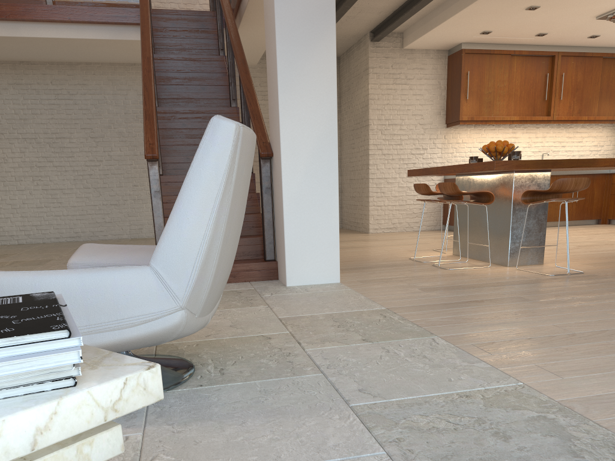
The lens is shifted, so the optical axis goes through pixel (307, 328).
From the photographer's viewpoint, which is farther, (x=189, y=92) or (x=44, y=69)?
(x=44, y=69)

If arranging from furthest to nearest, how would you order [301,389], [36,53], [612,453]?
[36,53], [301,389], [612,453]

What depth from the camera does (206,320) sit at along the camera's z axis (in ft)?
6.74

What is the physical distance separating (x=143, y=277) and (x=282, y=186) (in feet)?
8.08

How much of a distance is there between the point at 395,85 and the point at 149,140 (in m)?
5.41

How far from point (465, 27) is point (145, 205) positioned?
19.0 ft

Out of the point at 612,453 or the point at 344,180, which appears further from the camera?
the point at 344,180

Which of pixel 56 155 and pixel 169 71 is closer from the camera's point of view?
pixel 169 71

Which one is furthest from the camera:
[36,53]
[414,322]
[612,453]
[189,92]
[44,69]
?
[44,69]

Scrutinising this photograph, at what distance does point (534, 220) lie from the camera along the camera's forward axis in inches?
186

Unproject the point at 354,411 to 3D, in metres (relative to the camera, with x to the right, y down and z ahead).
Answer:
(0.16, 0.29, 1.81)

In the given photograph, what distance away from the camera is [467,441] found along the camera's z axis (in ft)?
5.13

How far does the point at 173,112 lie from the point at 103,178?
12.4ft

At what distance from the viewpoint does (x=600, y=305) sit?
319cm

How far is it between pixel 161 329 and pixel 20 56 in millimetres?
8498

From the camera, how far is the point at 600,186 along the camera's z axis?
348 inches

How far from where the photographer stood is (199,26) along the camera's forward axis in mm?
7224

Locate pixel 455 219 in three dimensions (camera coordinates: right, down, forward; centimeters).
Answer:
(159, -116, 562)

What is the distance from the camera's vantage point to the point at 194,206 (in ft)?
5.70

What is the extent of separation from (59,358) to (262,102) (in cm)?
955

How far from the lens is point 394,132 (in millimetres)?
8408

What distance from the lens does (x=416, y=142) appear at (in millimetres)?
8534

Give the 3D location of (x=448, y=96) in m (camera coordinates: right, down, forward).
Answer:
(2.26, -3.72, 8.41)
